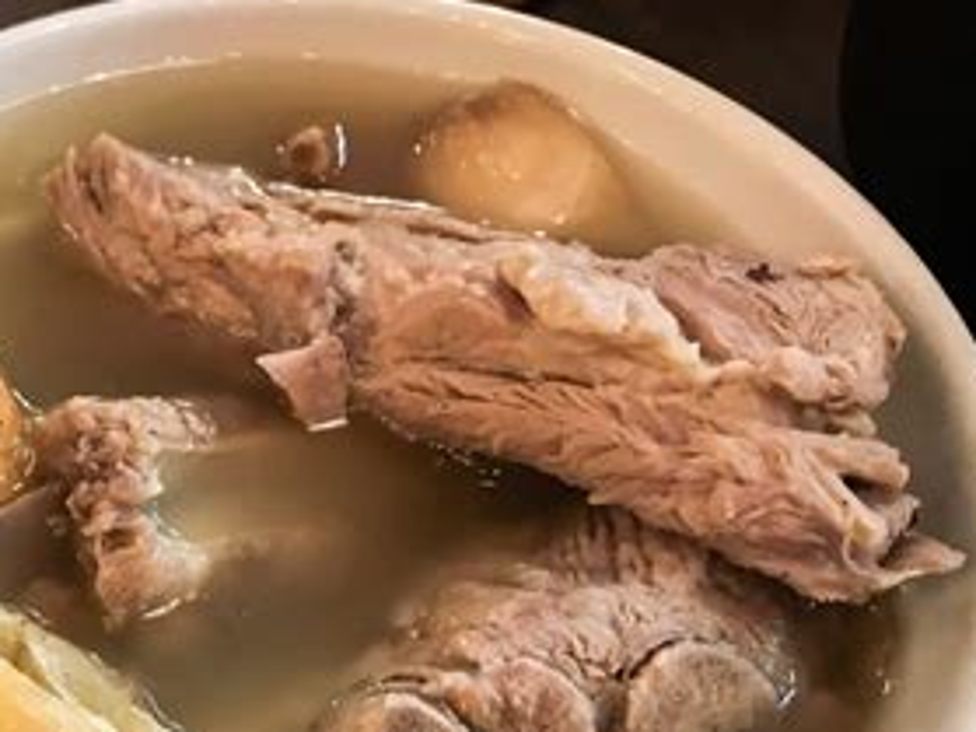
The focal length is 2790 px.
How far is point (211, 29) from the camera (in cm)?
36.7
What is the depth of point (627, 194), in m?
0.356
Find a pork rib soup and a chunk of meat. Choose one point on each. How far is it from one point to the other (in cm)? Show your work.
Pork rib soup: at (299, 558), depth ≈ 32.3 cm
Chunk of meat: at (547, 355), depth ≈ 31.6 cm
Gap across the image ≈ 3.6 cm
Depth gap = 32.3 − 31.6 = 0.7 cm
Distance = √(gap across the image² + depth gap²) = √(3.6² + 0.7²) = 3.7 cm
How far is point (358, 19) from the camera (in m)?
0.367
